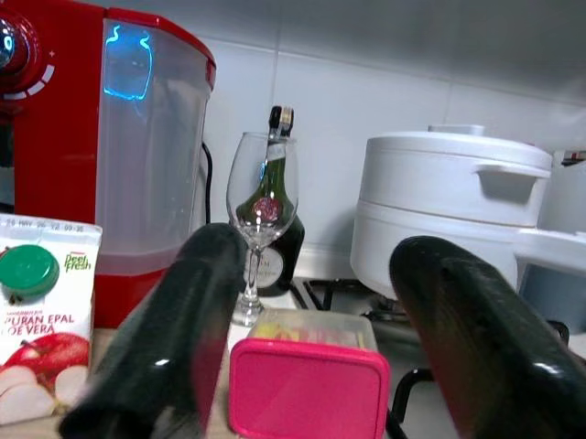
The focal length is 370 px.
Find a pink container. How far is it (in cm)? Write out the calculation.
Location: (308, 384)
Opposite edges: (229, 373), (390, 373)
Apparent size = 390 - 229 = 161 px
Physical size ≈ 9.1 cm
Distance = focal length * physical size / apparent size = 370 * 9.1 / 161 = 20.9 cm
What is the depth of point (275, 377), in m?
0.208
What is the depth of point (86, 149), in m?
0.303
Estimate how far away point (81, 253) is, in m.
0.228
